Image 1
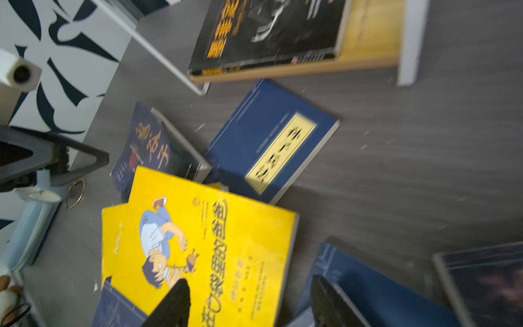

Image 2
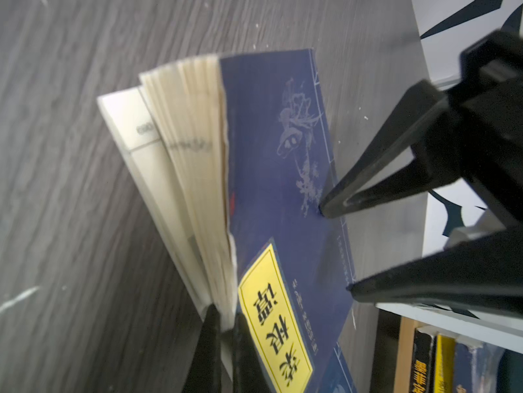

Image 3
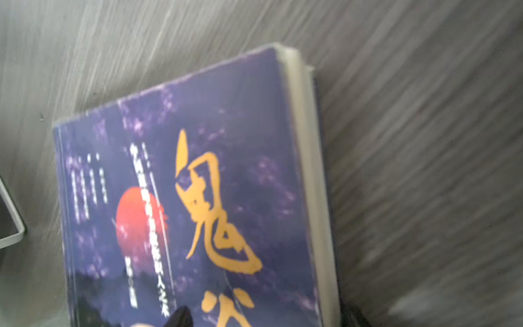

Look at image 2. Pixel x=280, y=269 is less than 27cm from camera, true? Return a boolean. true
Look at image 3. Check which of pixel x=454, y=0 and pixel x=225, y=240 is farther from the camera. pixel x=225, y=240
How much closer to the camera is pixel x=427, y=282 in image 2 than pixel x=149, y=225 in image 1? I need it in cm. 15.6cm
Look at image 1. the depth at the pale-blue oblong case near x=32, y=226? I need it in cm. 44.3cm
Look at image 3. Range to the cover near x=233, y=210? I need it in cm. 8.6cm
